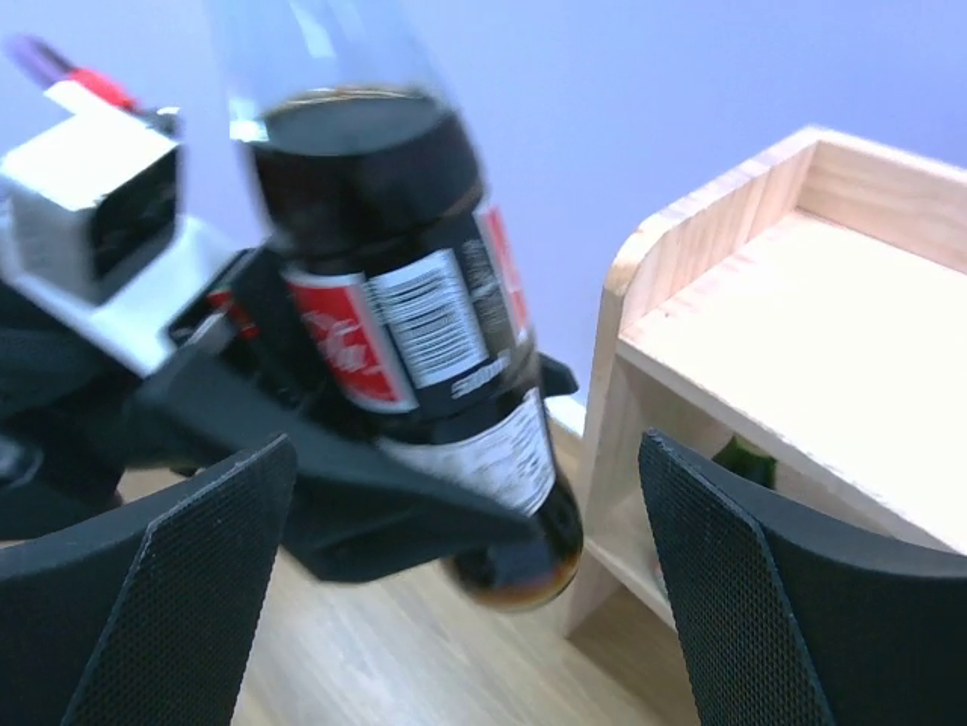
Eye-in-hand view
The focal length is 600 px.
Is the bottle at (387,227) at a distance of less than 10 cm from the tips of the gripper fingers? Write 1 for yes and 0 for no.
1

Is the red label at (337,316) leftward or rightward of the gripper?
left

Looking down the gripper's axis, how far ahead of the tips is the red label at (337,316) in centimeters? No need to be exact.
3 cm

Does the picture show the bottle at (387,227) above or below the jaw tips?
above

